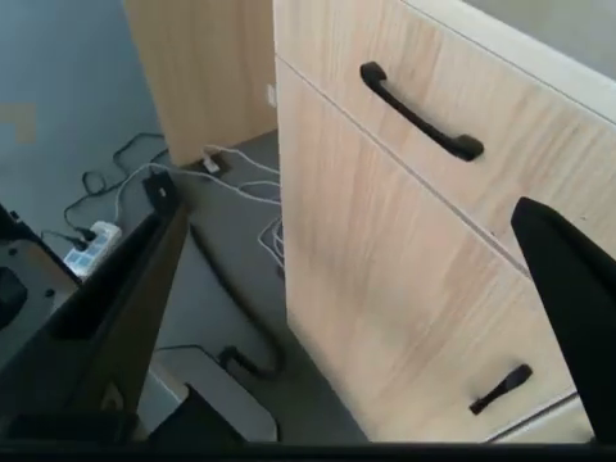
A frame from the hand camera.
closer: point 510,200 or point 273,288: point 510,200
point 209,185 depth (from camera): 1.3 m
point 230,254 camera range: 1.2 m
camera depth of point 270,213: 1.3 m
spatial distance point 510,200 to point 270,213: 1.0 m
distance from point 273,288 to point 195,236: 0.3 m
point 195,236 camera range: 1.3 m
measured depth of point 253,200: 1.3 m
